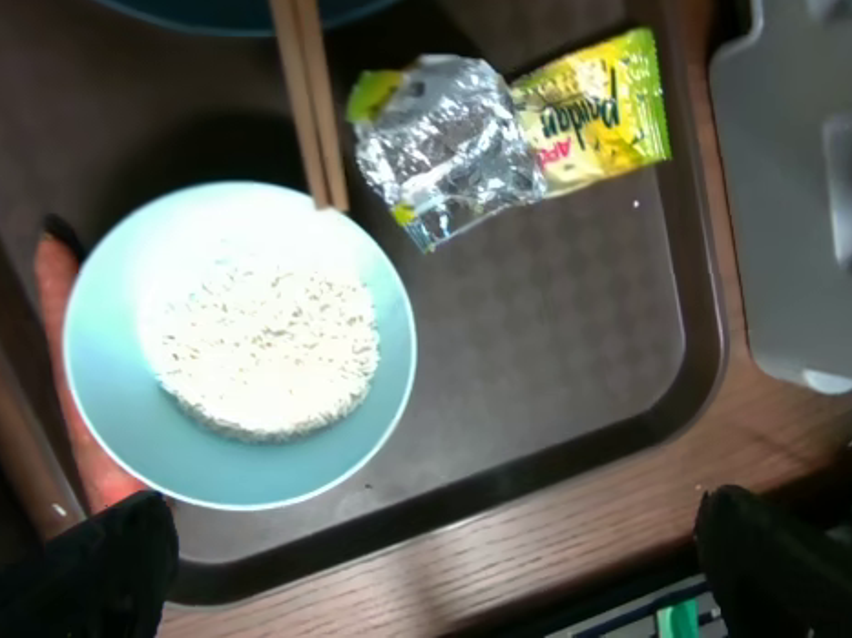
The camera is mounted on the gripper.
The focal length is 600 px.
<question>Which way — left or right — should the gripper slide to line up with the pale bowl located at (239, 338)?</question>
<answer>left</answer>
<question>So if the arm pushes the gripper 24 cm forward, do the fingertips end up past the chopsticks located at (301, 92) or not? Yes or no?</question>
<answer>yes</answer>
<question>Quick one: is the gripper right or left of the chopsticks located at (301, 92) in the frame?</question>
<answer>right</answer>
